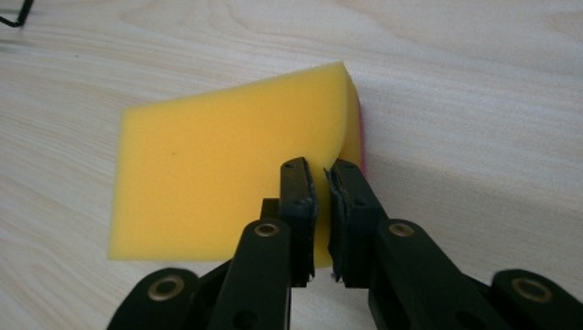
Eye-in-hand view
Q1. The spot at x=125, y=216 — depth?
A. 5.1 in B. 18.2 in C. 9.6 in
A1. A

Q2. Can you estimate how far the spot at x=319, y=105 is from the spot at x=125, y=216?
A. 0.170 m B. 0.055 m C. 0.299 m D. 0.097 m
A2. D

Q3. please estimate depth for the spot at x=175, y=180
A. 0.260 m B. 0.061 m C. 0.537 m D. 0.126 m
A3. D

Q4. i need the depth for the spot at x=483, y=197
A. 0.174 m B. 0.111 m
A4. B

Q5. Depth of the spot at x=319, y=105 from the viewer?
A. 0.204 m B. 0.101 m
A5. B

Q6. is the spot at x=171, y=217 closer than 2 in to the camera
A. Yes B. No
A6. B

